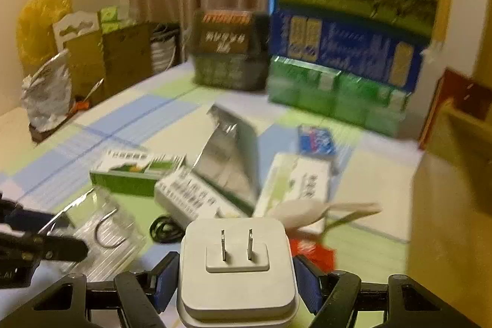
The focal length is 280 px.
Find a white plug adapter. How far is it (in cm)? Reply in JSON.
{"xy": [236, 287], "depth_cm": 11.5}
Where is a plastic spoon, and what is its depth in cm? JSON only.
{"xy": [298, 213], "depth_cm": 27.4}
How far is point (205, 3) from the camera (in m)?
1.347
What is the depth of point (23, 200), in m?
0.310
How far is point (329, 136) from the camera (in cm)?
38.7
